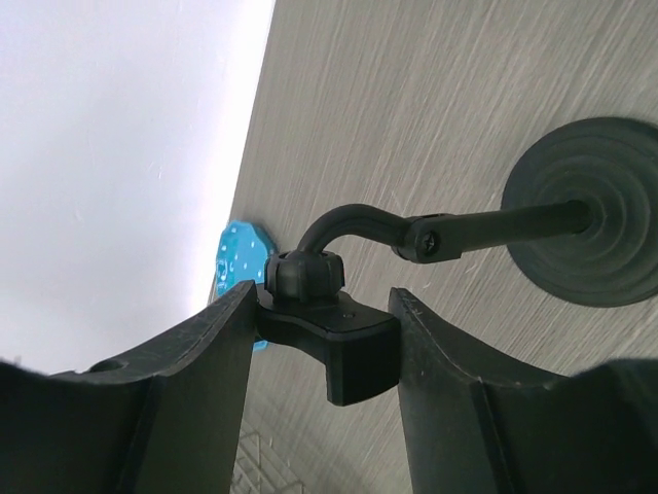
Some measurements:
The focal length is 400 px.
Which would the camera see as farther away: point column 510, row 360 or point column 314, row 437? point column 314, row 437
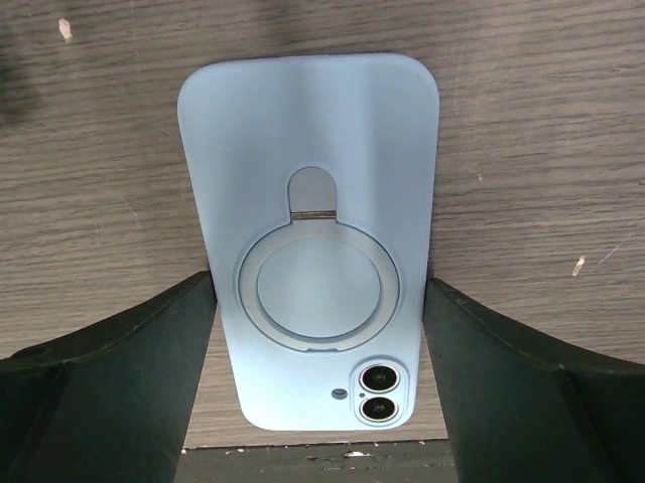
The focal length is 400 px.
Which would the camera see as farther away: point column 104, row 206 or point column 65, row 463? point column 104, row 206
